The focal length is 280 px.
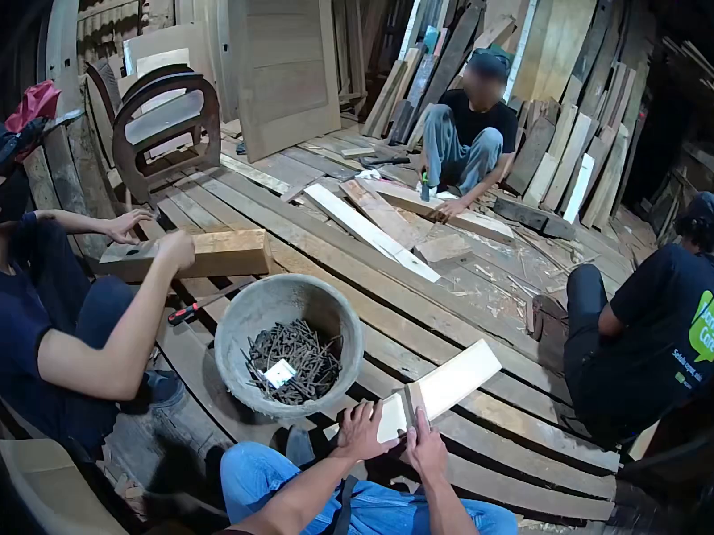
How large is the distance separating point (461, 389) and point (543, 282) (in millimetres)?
744

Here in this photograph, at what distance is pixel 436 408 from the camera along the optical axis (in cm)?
58.7

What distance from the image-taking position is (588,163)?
1.17 metres

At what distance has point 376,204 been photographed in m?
1.16

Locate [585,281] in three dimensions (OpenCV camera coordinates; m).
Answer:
(0.788, 0.053, 0.706)

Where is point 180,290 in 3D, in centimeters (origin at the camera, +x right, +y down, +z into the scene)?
(-62.6, 8.3, 82.4)

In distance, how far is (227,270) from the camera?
2.452 ft

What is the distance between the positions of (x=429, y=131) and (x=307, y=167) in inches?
26.55

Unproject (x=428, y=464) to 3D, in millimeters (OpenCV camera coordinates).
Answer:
(136, 398, 435)

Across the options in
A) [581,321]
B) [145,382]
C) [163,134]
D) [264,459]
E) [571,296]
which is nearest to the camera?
[264,459]

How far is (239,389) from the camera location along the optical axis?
42.4cm

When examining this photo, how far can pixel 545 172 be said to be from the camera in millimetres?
1319

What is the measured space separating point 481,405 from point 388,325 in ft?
1.11

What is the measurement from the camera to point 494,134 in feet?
3.11

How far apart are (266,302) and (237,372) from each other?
16.8 cm

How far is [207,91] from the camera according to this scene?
35.84 inches

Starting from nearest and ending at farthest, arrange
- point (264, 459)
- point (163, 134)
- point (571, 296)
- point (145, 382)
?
point (264, 459), point (145, 382), point (571, 296), point (163, 134)

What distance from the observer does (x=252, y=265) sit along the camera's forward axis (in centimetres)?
76.1

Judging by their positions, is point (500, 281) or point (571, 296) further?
point (500, 281)

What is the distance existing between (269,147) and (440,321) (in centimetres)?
130.1

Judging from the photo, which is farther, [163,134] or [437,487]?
[163,134]

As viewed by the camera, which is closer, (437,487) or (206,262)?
(437,487)

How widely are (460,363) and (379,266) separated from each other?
391 millimetres
